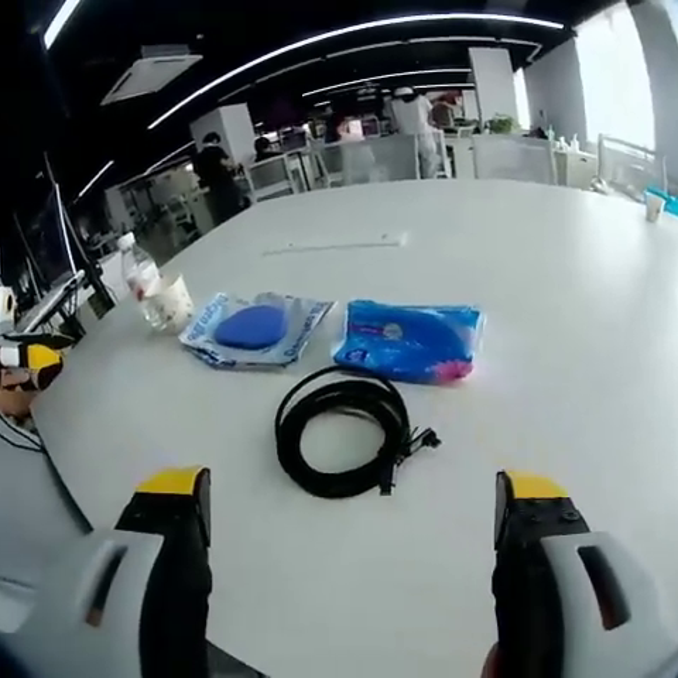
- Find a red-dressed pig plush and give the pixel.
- I can't tell, because I don't see any red-dressed pig plush.
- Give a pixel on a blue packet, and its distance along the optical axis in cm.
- (407, 339), 28.7 centimeters
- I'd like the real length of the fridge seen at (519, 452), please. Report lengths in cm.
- There isn't a fridge in this view.
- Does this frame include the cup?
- yep
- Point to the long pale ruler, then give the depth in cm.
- (334, 243), 55.3 centimeters
